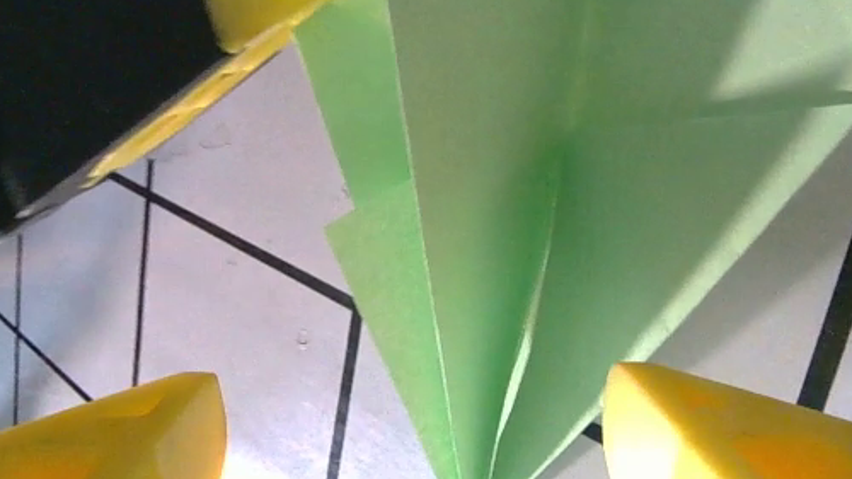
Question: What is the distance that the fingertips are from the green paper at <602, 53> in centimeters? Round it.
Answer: 7

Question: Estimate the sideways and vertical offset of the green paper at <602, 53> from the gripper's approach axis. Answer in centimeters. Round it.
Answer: right: 4, then up: 3

